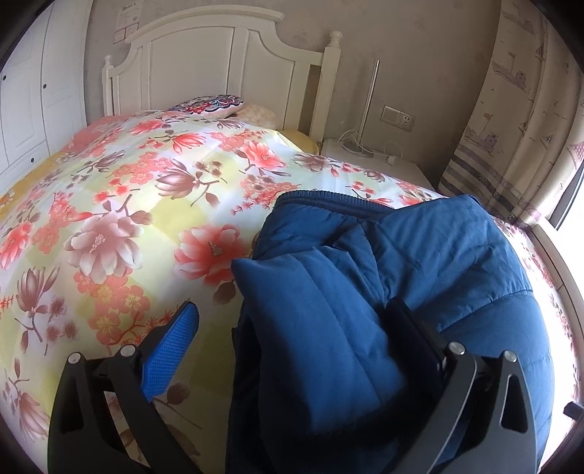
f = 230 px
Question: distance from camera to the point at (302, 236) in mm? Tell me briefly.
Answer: Estimated at 146 millimetres.

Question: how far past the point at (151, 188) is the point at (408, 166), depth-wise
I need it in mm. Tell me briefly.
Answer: That's about 752 millimetres.

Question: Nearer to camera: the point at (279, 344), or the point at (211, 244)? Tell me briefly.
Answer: That would be the point at (279, 344).

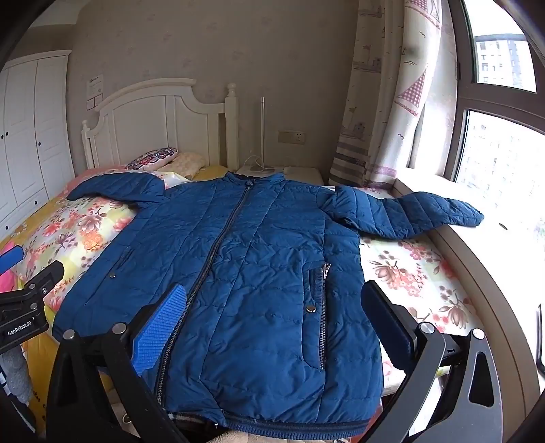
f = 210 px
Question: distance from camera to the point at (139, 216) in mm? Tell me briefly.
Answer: Estimated at 467 millimetres.

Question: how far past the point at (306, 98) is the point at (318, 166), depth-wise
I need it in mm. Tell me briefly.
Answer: That's about 218 millimetres.

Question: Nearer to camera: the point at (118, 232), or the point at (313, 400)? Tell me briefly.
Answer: That would be the point at (313, 400).

